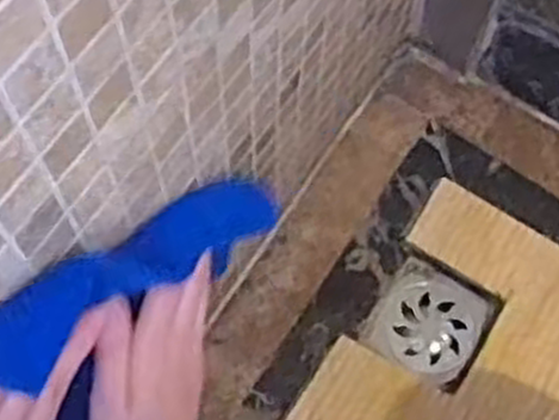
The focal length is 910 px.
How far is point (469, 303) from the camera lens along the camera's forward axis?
77.4 cm

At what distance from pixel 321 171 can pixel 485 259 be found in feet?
0.535

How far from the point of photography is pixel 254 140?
0.596 meters

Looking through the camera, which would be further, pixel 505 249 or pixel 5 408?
pixel 505 249

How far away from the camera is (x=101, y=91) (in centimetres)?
37.2

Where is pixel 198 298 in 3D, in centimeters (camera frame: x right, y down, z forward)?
(-4.9, 5.3, 55.4)

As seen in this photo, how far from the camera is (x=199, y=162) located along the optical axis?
0.525 metres

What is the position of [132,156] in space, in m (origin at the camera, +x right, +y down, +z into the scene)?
(-0.070, -0.025, 0.438)

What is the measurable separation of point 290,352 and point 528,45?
336mm

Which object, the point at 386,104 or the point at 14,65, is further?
the point at 386,104

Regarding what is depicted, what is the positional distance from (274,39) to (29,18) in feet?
0.772

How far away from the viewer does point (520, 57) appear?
2.652 ft

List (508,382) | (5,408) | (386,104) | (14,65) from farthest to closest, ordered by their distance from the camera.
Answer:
(386,104)
(508,382)
(5,408)
(14,65)

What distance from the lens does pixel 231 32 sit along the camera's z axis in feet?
1.497

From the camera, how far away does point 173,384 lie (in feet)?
1.712

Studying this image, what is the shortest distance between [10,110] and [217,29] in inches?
5.69

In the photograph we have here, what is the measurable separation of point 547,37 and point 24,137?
535 mm

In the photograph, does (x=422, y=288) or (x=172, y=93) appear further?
(x=422, y=288)

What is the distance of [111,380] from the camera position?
509 millimetres

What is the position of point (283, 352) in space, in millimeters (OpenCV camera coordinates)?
(3, 117, 755)

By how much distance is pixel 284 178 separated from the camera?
0.703m

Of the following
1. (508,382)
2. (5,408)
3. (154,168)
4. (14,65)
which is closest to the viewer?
(14,65)

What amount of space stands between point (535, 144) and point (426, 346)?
21.7cm
